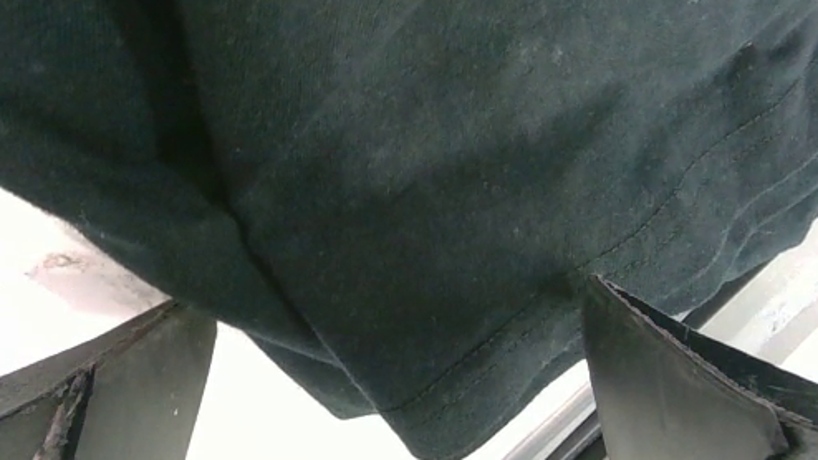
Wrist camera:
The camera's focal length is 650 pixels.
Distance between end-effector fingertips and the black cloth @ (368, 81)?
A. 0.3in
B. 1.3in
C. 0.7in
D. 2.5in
D
